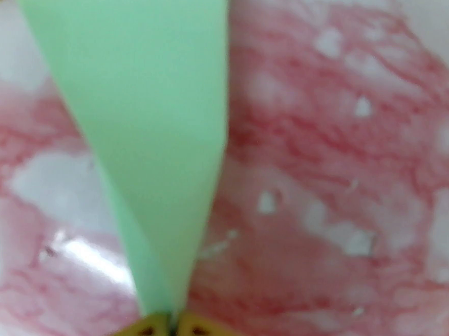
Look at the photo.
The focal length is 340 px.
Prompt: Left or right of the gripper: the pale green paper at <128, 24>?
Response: left

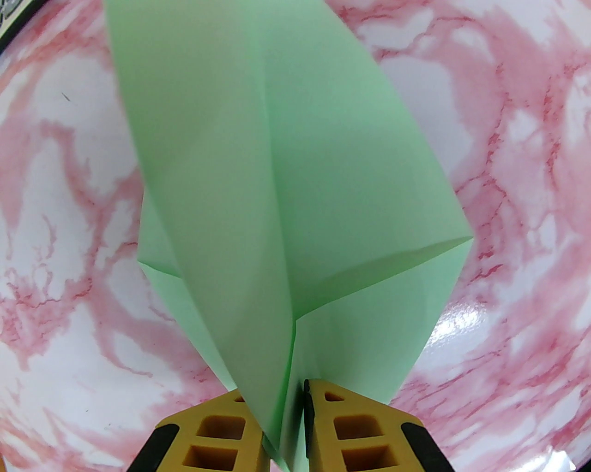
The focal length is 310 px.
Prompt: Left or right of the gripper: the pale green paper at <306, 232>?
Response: right

